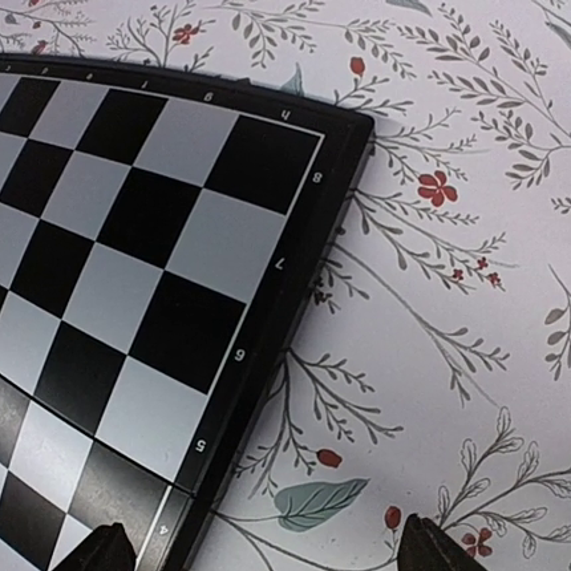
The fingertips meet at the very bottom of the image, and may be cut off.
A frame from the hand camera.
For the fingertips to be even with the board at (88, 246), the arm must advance 93 millimetres.
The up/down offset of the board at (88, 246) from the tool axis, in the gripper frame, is 43 millimetres up.
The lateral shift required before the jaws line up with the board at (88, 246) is 63 millimetres left.
